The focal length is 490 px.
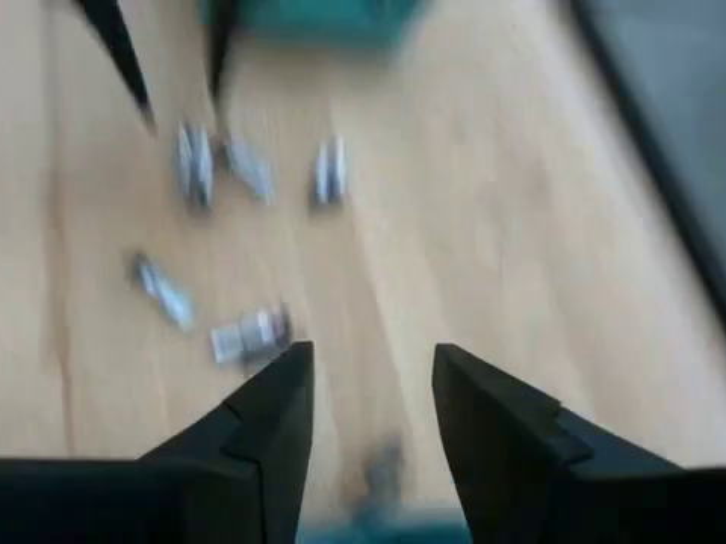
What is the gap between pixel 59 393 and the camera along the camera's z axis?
0.24 meters

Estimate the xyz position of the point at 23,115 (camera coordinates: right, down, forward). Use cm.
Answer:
(-21.2, -9.8, 29.1)

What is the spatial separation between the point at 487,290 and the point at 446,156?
0.11 m

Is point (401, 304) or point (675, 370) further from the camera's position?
point (675, 370)

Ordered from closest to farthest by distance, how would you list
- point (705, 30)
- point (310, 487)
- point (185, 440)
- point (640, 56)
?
point (185, 440), point (310, 487), point (640, 56), point (705, 30)

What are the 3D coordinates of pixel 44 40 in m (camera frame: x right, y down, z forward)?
(-0.215, -0.157, 0.315)

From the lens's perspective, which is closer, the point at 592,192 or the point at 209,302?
the point at 209,302

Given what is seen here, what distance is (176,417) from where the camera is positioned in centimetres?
25.8

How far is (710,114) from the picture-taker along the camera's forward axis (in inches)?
84.60

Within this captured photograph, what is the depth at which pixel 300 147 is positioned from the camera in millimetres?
352

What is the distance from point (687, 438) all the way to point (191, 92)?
43.7 cm

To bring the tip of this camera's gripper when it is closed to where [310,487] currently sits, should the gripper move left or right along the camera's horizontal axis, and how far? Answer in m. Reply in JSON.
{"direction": "left", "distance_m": 0.033}

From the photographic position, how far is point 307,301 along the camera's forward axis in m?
0.31

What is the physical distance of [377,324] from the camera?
0.32 m

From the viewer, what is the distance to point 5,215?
10.47 inches

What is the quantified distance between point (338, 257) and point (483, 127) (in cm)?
18.8

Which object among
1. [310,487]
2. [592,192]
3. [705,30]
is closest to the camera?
[310,487]

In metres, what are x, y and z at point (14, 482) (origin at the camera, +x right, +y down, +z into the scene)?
(-0.025, 0.015, 0.033)

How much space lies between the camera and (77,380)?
0.25m

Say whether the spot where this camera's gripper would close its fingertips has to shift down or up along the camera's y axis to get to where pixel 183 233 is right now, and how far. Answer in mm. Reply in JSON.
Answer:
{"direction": "up", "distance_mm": 43}

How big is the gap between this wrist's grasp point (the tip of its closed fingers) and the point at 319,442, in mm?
190

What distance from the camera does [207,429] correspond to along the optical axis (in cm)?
6.4

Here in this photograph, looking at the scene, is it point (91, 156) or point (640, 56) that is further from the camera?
point (640, 56)

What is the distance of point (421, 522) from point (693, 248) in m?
0.34

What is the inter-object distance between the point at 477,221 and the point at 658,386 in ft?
0.60

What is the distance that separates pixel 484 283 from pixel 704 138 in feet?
7.25

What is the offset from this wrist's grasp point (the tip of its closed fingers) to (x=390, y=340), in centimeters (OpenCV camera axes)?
(1.4, 2.5, 21.0)
